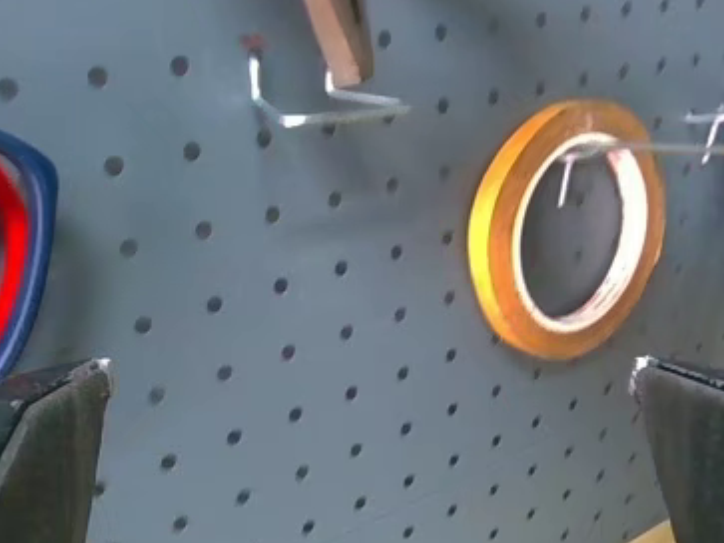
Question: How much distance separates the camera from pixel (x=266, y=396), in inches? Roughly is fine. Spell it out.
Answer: Eleven inches.

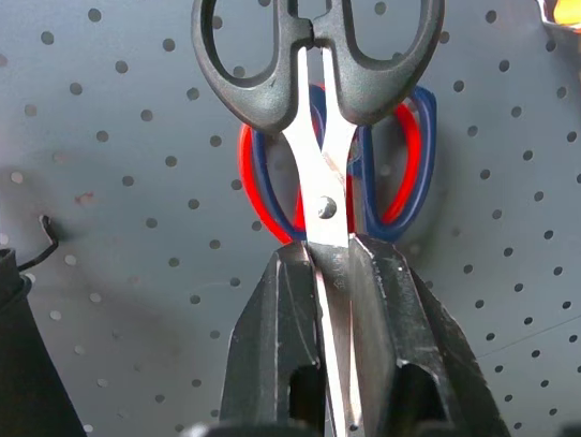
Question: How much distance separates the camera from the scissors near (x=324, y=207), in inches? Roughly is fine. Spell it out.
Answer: Four inches.

